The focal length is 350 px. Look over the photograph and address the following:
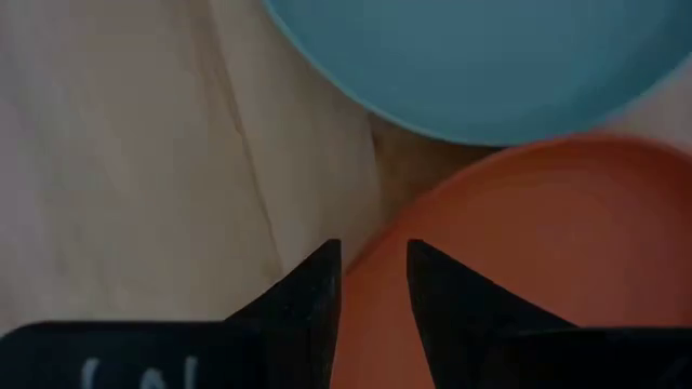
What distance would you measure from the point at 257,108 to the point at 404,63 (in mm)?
57

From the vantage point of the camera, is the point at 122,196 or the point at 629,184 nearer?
the point at 122,196

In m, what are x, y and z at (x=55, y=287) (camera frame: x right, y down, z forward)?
(-0.111, 0.034, 0.131)

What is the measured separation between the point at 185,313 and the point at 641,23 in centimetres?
21.8

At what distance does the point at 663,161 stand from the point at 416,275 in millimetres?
125

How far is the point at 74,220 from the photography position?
0.416 ft

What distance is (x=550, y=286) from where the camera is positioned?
0.525 ft

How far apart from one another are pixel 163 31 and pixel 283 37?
0.04m

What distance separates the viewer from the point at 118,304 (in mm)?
137

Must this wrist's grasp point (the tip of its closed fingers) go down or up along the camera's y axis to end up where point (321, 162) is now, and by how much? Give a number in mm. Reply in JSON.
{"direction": "up", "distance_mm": 33}

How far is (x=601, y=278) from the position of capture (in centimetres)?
16.3

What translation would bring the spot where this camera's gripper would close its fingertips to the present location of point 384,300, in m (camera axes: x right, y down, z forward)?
(0.005, 0.025, 0.040)

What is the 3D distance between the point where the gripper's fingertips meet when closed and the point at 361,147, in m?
0.05

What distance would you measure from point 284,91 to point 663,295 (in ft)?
0.66

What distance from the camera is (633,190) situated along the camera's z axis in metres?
0.15

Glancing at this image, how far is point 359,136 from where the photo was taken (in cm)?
13.5

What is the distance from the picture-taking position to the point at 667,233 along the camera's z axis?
0.16 m

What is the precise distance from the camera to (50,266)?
129mm

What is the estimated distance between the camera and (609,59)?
0.459 ft

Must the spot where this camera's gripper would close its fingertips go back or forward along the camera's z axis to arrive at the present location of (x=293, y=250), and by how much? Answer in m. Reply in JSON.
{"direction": "forward", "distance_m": 0.034}

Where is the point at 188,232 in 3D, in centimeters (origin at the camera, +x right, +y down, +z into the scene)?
(-6.2, 1.3, 13.5)

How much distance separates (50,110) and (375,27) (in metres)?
0.12

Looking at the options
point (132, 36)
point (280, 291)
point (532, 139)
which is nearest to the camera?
point (280, 291)

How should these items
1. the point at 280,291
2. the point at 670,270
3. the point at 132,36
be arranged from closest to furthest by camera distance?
the point at 280,291 → the point at 132,36 → the point at 670,270

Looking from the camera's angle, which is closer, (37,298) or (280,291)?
(280,291)

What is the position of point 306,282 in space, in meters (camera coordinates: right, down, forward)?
(-0.009, 0.018, 0.076)

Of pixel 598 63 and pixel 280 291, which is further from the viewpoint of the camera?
pixel 598 63
